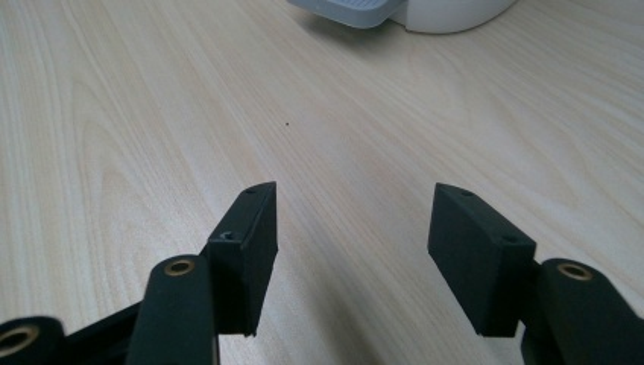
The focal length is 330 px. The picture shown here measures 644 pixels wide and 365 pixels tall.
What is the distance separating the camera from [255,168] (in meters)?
0.163

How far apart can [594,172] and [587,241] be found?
35mm

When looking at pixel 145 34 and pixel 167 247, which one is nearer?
pixel 167 247

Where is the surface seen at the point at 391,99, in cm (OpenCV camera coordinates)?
(3.7, -4.4, 17.7)

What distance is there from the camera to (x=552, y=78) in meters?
0.175

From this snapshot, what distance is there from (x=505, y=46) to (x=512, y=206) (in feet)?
0.339

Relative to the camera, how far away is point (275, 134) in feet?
0.566

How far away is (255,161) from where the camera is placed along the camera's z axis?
165 millimetres

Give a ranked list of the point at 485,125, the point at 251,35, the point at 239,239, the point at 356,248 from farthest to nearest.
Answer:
the point at 251,35, the point at 485,125, the point at 356,248, the point at 239,239

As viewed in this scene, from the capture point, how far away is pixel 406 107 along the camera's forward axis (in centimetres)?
17.4

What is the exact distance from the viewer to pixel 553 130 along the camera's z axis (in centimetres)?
15.9

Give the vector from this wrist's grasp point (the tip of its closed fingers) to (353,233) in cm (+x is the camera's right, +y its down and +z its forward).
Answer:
(0.5, 1.5, 3.0)

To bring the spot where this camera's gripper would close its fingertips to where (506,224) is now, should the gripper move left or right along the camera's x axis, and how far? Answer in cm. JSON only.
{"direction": "right", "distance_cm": 3.4}

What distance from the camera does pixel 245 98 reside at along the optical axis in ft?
0.614

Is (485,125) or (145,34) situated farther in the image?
(145,34)

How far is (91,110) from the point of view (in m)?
0.194

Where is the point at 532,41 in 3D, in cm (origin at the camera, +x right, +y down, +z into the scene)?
(12.2, -8.1, 18.9)

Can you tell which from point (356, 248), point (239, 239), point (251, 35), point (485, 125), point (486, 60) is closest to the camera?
point (239, 239)

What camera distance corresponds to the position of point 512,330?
2.89 inches

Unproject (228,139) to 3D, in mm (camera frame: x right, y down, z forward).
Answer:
(-49, -23, 174)

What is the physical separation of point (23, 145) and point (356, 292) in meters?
0.200

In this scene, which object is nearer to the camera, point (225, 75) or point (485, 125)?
point (485, 125)

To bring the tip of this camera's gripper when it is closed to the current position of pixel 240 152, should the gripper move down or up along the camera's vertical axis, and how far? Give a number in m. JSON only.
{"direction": "up", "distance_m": 0.022}

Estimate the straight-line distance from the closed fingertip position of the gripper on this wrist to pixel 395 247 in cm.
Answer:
3.9

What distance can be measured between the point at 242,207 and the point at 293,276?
0.201 feet

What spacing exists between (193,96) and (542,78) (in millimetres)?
194

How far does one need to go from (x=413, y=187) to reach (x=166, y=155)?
12.6 cm
